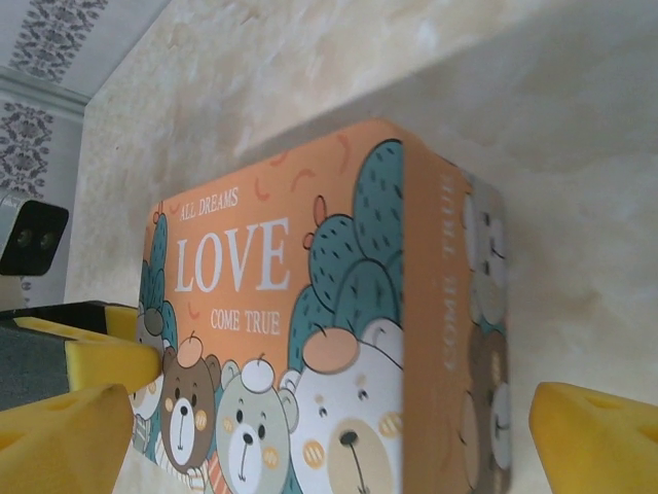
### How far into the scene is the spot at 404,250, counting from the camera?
Approximately 4.1 inches.

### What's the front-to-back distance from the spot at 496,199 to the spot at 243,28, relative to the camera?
Just about 6.7 inches.

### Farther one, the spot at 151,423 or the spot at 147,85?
It would be the spot at 147,85.

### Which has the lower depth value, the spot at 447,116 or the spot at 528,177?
I'd say the spot at 528,177.

